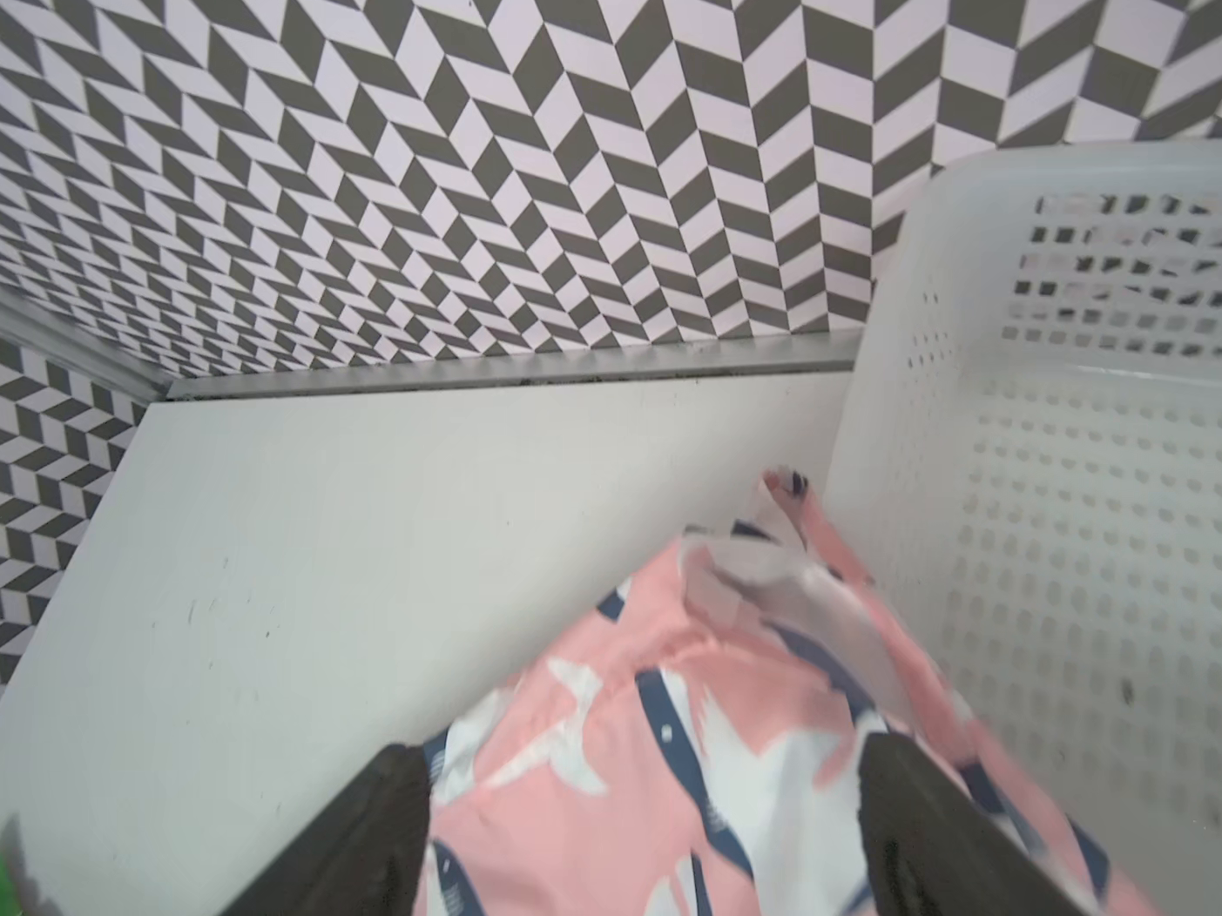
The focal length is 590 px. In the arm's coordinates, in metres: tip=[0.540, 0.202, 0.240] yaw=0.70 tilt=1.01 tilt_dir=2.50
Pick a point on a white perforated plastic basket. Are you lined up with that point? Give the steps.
White perforated plastic basket: pixel (1085, 511)
Spot straight below the gripper: (742, 757)
Error right in the image ≈ 0.166 m
Error up in the image ≈ 0.093 m
Image right, in the arm's axes = (cos(yaw), sin(yaw)) = (cos(0.70), sin(0.70)) = (0.765, 0.644)
Image up, in the arm's axes = (-sin(yaw), cos(yaw)) = (-0.644, 0.765)
Move = error right × image right + error up × image up = 0.166 × (0.765, 0.644) + 0.093 × (-0.644, 0.765) = (0.067, 0.178) m
Target = tip + move = (0.540, 0.202) + (0.067, 0.178) = (0.607, 0.380) m
Length of the move = √(0.067² + 0.178²) = 0.190 m
Lined up (within 0.02 m)? 0.190 ≥ 0.02, so no
